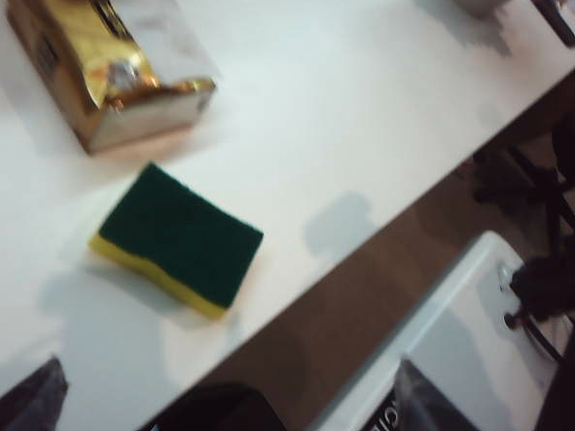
Operator: Suppose another picture is butted against this photo's left edge. Is the tissue pack at (97,71) nearer that shared border than the opposite edge?
A: yes B: no
Robot: A
Operator: Which half of the picture would contain the tissue pack at (97,71), right or left, after a flip that keeps the top and bottom edges where they are?
A: left B: right
Robot: B
Operator: Poking the sponge at (180,236) so it moves away from the image's vertical centre line: left or right side?
A: left B: right
Robot: B
Operator: If the photo were read like a map with north at the top, which of the sponge at (180,236) or the tissue pack at (97,71) would be further south?
A: the tissue pack B: the sponge
Robot: B
Operator: Is the left half of the image free of the sponge at (180,236)?
A: no B: yes
Robot: A
